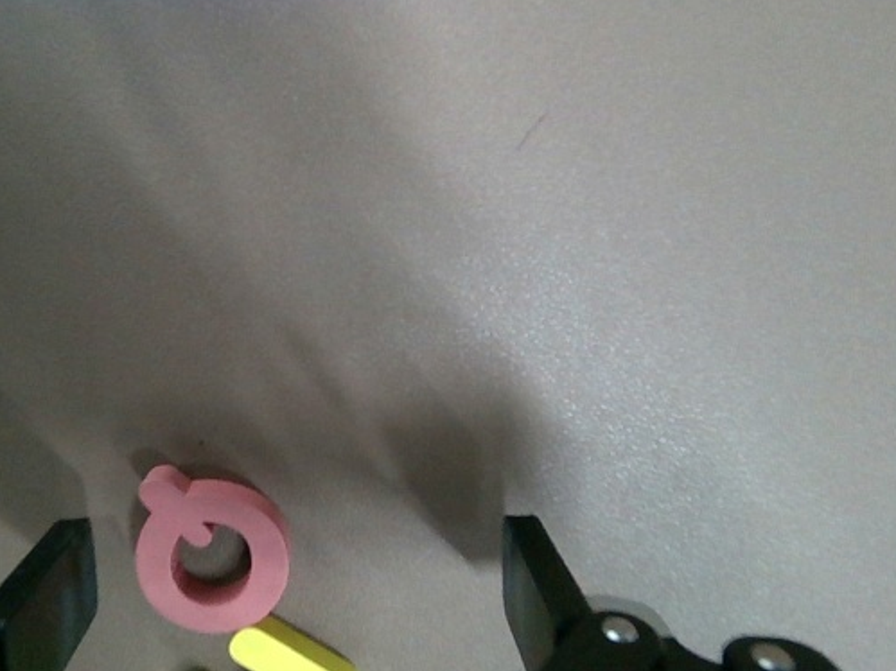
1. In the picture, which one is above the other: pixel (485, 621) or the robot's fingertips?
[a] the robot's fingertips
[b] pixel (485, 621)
a
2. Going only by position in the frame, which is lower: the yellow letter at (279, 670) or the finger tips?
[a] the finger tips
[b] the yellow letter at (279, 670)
b
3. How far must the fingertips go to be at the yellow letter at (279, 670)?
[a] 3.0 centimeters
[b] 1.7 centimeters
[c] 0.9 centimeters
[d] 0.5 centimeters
a
